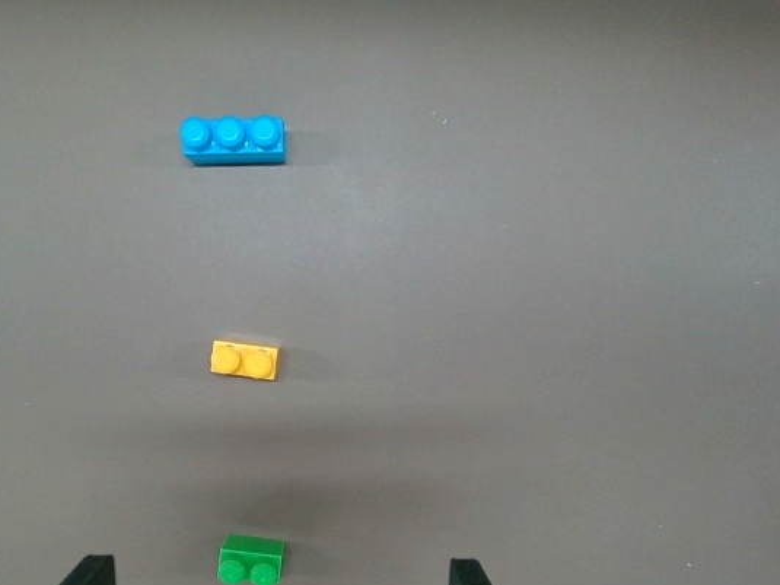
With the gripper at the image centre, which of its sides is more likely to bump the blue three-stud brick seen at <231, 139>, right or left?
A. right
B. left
B
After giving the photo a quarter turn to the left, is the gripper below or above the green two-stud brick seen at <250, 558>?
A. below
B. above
B
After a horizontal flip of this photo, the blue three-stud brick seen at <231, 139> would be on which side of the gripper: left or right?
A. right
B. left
A
